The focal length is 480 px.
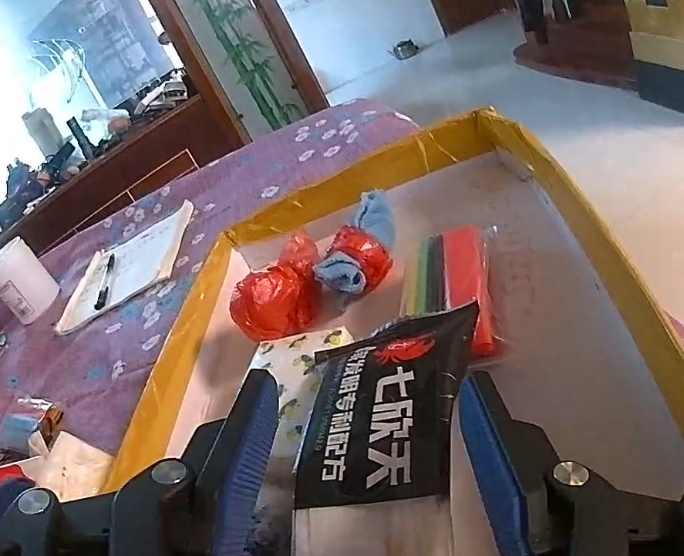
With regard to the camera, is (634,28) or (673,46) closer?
(673,46)

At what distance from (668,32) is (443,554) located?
2102 mm

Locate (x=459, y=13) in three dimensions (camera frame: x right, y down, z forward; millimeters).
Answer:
(1207, -2747, 4268)

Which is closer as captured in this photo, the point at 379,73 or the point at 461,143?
the point at 461,143

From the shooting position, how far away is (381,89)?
12.058 feet

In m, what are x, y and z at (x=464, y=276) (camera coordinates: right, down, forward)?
(0.056, 0.000, 0.211)

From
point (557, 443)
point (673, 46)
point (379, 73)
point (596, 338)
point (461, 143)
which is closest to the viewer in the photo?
point (557, 443)

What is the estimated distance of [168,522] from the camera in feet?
0.22

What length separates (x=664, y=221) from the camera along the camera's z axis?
1.21m

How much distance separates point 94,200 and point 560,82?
2.42 meters

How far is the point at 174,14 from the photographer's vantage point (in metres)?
1.06

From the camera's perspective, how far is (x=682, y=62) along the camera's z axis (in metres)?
1.41

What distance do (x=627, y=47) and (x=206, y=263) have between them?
2588mm

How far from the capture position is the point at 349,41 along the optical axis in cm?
419.4

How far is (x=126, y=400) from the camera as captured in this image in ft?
1.04

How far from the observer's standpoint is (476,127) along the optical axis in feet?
0.99

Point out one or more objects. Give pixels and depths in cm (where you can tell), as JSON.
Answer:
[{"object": "yellow-edged tray", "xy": [628, 257]}, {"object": "lemon-print napkin pack", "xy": [289, 358], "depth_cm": 22.2}]

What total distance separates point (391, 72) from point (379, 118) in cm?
387.2
